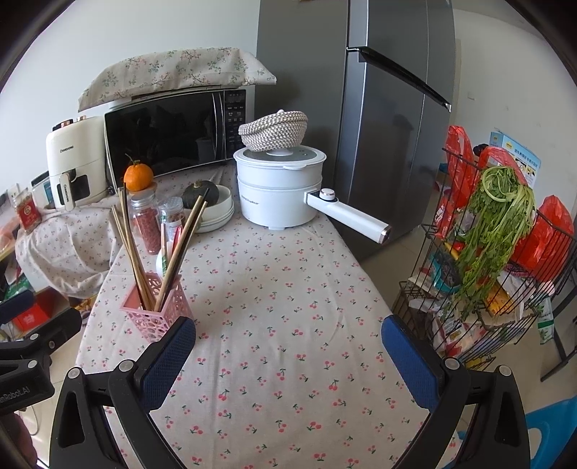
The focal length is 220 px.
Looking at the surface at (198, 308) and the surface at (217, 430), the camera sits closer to the surface at (217, 430).
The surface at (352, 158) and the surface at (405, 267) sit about 61.2 cm from each other.
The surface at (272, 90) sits 71.8 cm from the camera.
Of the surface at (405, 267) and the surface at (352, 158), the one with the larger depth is the surface at (405, 267).
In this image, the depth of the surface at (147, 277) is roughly 28.4 cm.
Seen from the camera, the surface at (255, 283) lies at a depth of 42.2 cm.
